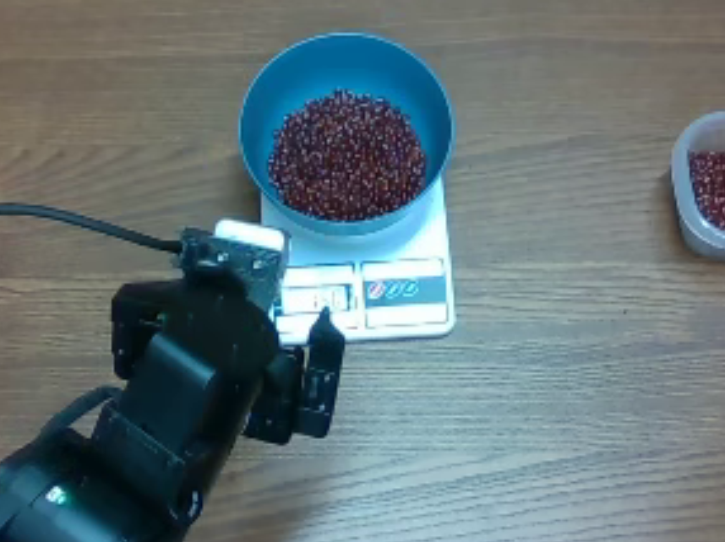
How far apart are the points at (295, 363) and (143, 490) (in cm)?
13.3
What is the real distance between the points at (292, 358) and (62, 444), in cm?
14.8
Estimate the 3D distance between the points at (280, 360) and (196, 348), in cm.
13.3
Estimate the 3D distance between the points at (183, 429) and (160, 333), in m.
0.05
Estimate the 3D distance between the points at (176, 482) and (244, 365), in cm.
6.5
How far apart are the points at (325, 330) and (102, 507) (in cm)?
19.8
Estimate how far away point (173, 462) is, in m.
0.54
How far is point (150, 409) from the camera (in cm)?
53.9
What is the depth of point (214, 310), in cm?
55.9
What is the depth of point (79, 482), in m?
0.53
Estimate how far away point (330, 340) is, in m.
0.68
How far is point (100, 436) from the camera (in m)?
0.56
